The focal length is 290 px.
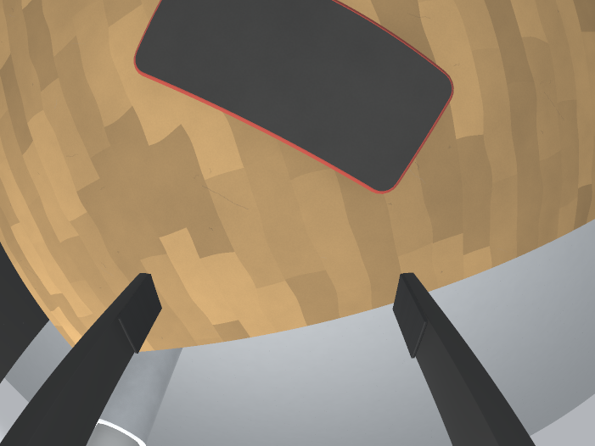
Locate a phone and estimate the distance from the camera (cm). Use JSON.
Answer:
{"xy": [301, 76], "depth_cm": 11.3}

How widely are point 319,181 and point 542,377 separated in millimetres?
2688

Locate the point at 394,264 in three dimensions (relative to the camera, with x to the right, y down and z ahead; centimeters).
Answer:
(5.7, 2.5, 16.2)

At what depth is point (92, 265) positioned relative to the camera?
0.551 feet

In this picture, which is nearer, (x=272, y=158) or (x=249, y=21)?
(x=249, y=21)

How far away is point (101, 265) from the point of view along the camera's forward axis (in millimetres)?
167

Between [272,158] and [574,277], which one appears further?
[574,277]

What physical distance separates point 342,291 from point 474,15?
17.6 centimetres

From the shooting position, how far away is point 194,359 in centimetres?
123.1

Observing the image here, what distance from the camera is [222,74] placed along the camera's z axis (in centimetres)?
11.2

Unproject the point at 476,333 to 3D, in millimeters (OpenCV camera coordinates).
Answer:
(888, 551, 1156)

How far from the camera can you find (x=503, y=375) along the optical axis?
1360 millimetres

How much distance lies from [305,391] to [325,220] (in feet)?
4.810

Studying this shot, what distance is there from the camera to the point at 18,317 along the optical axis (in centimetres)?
28.5

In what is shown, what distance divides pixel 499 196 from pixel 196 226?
17.9 centimetres

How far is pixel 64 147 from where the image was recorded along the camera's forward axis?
13.2 cm

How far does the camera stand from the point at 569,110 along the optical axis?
0.378 feet

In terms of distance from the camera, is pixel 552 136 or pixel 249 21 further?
pixel 552 136
